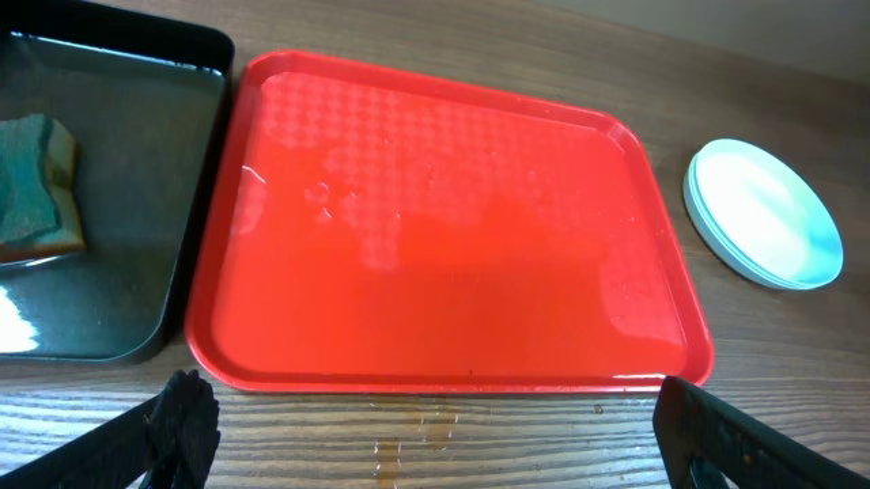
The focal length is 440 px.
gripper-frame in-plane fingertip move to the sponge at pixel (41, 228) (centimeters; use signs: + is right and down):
[-23, 3]
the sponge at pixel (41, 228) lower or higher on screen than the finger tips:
higher
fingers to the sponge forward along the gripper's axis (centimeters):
16
